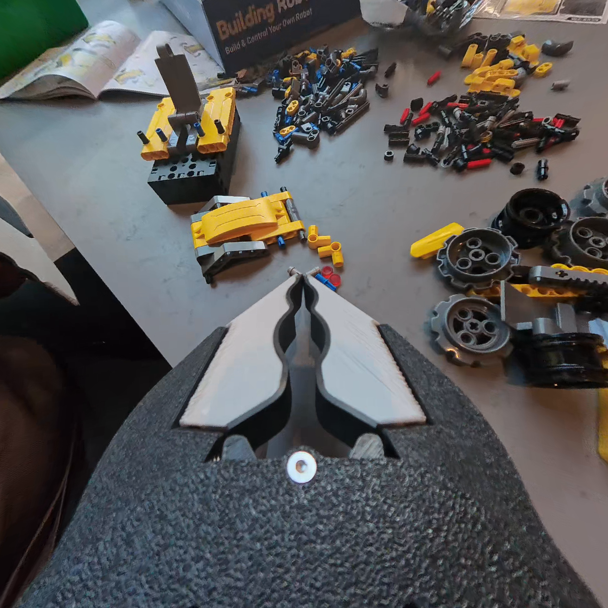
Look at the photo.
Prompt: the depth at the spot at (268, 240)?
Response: Approx. 18.3 cm.

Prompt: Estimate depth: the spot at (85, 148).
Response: Approx. 27.7 cm.

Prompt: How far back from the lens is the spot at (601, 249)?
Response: Approx. 14.3 cm.

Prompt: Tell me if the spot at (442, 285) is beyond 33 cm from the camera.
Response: No.

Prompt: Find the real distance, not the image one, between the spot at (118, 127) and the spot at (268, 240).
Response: Approx. 25.7 cm.

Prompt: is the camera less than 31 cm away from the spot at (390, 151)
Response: Yes.

